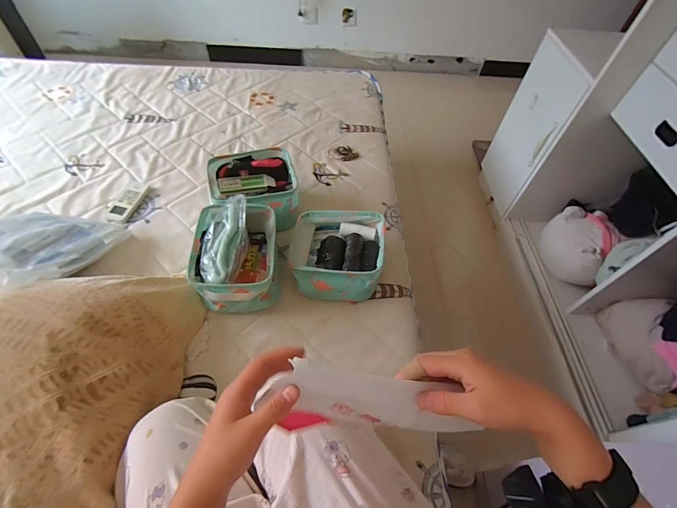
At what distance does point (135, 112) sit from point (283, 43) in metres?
1.38

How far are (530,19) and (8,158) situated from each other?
2447 millimetres

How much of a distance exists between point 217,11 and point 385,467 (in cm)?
253.2

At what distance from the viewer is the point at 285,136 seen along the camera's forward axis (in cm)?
107.7

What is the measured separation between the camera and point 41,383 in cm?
47.6

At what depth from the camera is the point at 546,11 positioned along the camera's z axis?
5.949ft

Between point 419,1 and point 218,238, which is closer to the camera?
point 218,238

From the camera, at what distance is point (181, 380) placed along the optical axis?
0.63 metres

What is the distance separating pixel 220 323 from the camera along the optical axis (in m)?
0.71

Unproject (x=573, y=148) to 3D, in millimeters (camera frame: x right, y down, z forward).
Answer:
(788, -353, 1130)

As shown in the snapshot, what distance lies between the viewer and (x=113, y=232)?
2.546ft

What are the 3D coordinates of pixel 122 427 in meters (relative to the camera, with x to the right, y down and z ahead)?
(-0.321, 0.258, 0.502)

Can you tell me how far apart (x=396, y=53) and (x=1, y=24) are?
78.86 inches

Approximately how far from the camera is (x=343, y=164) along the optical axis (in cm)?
101.6

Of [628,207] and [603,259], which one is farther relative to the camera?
[628,207]

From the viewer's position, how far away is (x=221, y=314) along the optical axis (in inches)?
28.39

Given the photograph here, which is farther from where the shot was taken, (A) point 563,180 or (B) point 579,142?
(A) point 563,180

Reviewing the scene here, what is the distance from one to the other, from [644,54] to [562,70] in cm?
20.7

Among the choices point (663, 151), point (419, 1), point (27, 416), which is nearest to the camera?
point (27, 416)

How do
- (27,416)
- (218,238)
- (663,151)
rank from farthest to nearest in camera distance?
(663,151) > (218,238) > (27,416)

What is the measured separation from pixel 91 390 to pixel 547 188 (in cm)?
146.0

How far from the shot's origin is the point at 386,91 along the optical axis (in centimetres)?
236.7

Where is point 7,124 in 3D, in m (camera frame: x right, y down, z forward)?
(-1.014, -0.398, 1.033)
